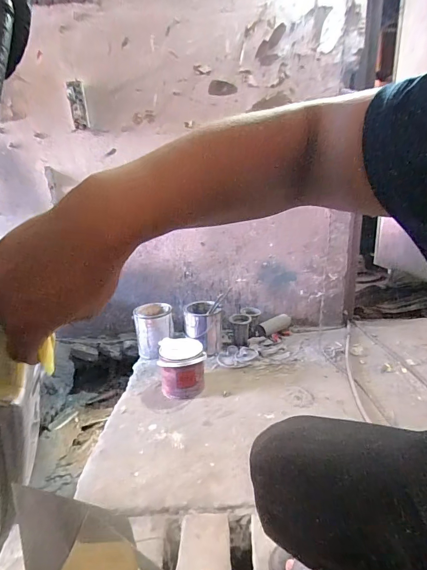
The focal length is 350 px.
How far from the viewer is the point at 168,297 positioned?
1.694m

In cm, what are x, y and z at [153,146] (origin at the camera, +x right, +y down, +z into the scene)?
(-26.3, -60.2, 153.2)

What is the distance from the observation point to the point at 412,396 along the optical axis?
4.056 feet

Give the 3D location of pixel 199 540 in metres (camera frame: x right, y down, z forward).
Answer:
(-0.030, 0.550, 0.759)

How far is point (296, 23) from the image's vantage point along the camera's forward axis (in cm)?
134.5

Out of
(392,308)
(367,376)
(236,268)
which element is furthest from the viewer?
(392,308)

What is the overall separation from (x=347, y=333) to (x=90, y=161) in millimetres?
1445

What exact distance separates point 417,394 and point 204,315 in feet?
2.717

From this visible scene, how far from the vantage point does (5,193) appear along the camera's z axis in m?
1.534

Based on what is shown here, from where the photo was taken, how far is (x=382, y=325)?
72.73 inches

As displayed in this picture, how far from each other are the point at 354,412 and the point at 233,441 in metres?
0.428

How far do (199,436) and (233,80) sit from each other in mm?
1328

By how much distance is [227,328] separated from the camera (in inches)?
68.84

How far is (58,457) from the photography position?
132.0 centimetres

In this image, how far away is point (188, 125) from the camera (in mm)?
1432

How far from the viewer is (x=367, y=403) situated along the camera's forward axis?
3.947 feet

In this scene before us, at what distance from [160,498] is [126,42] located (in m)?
1.547

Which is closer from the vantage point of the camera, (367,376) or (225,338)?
(367,376)

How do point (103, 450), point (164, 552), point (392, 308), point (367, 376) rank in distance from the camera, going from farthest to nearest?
point (392, 308) > point (367, 376) > point (103, 450) > point (164, 552)

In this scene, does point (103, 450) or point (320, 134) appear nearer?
point (320, 134)

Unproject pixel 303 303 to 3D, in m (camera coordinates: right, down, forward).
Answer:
(0.437, 0.090, 1.711)

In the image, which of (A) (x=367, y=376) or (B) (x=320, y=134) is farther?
(A) (x=367, y=376)

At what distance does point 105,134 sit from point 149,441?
1.202 metres
